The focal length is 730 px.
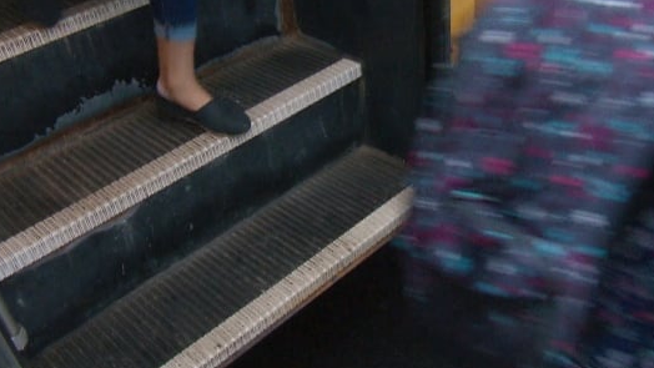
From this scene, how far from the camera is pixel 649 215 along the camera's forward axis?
602 mm

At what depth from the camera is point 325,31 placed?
7.02 ft

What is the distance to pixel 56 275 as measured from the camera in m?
1.65

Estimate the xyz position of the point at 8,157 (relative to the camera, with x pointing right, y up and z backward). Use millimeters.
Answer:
(-752, 64, -1795)

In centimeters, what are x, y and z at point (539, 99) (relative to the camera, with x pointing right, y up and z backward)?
(17, 7, -57)

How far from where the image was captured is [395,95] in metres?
2.03

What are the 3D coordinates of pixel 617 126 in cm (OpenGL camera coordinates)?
(21, 4, -52)

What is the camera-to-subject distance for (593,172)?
1.76 feet

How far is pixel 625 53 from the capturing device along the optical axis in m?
0.53

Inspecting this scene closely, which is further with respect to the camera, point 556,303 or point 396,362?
point 396,362

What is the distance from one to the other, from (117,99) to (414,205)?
144cm

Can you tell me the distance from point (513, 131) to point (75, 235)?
1.27 metres

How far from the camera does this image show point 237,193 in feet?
6.31

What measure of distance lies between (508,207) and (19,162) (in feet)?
4.93

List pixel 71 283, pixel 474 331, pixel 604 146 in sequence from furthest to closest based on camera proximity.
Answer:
pixel 71 283
pixel 474 331
pixel 604 146

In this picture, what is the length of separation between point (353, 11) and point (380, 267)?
0.74 m

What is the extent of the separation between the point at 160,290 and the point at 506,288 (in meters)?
1.34

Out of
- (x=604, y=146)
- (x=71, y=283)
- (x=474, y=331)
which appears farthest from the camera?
(x=71, y=283)

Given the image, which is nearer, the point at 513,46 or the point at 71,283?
the point at 513,46

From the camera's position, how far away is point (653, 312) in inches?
26.0

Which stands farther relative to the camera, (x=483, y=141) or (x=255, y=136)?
(x=255, y=136)

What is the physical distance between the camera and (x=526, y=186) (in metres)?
0.57

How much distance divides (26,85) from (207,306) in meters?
0.66
